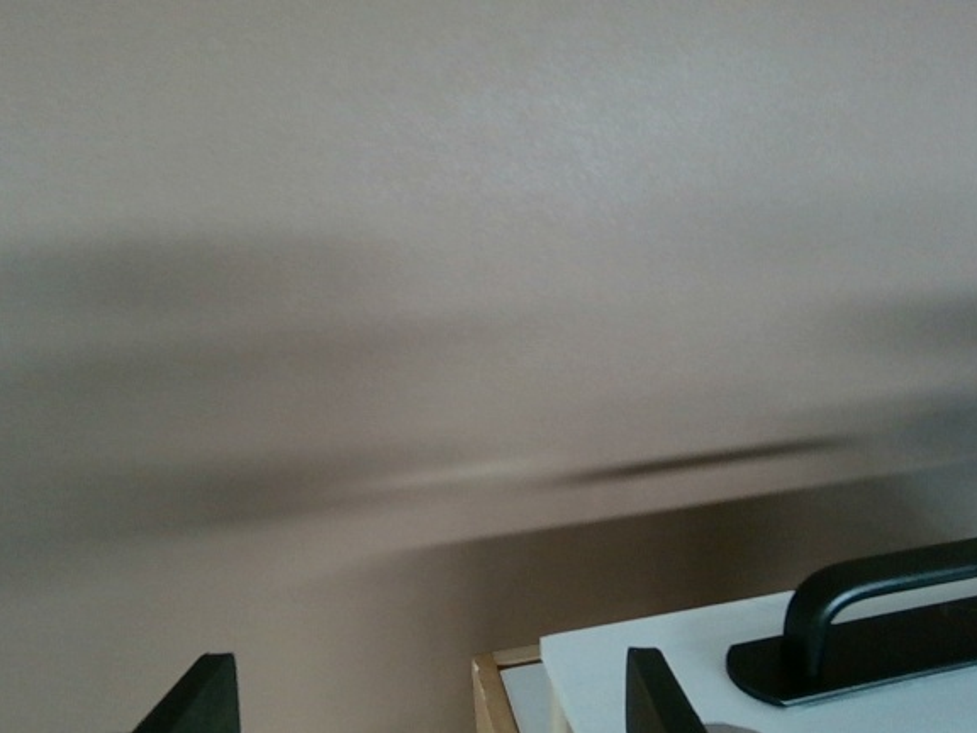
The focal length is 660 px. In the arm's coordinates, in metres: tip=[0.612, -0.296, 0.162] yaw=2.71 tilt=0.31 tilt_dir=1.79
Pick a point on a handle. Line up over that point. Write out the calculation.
Handle: pixel (896, 613)
Where the gripper would land: (387, 431)
Offset right in the picture ≈ 0.172 m
Offset up in the picture ≈ -0.035 m
Picture right, in the arm's axes = (cos(yaw), sin(yaw)) = (cos(2.71), sin(2.71)) = (-0.908, 0.418)
Picture up, in the arm's axes = (-sin(yaw), cos(yaw)) = (-0.418, -0.908)
Move = offset right × picture right + offset up × picture up = 0.172 × (-0.908, 0.418) + (-0.035) × (-0.418, -0.908) = (-0.142, 0.104) m
Target = tip + move = (0.612, -0.296) + (-0.142, 0.104) = (0.470, -0.192) m
Length of the move = √((-0.142)² + 0.104²) = 0.176 m
Lined up before the move (within 0.02 m)? 0.176 ≥ 0.02, so no
